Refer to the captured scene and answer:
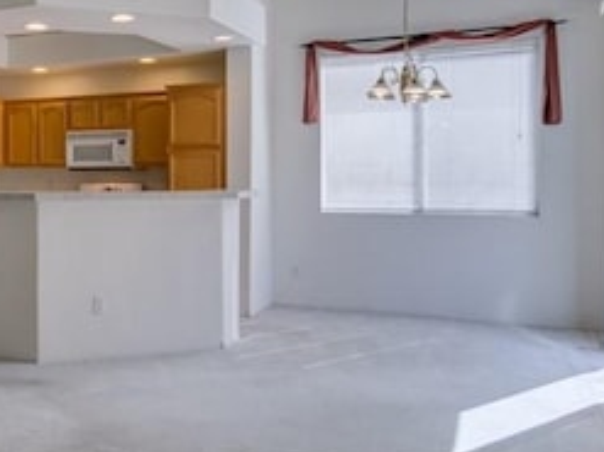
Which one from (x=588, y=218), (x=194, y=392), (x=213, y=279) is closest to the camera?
(x=194, y=392)

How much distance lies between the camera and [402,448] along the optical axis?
388 centimetres

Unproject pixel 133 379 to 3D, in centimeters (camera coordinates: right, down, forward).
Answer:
(-108, 98, 483)

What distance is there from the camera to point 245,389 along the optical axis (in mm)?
4757

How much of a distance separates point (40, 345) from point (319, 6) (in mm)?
4481

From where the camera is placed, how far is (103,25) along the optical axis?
5857mm

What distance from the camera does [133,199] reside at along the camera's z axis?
5.37m

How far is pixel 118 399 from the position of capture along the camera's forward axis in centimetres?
438

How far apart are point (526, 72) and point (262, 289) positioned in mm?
3122

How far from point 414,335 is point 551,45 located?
278 centimetres

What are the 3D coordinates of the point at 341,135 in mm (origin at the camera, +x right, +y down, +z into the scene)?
(350, -918, 7881)

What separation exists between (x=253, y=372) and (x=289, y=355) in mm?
611

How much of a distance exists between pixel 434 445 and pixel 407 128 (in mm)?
4247

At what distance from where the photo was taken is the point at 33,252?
16.6 feet

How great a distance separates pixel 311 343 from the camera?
620 centimetres

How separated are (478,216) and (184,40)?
3.13 meters

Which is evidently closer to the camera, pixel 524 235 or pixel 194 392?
pixel 194 392

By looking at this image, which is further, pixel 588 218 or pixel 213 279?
pixel 588 218

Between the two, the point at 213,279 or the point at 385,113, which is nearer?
the point at 213,279

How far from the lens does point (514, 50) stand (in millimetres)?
7342

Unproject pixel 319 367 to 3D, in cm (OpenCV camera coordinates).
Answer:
(8, 95, 542)

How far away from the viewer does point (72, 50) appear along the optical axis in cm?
788

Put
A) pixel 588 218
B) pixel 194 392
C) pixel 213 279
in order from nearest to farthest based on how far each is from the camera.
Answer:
1. pixel 194 392
2. pixel 213 279
3. pixel 588 218
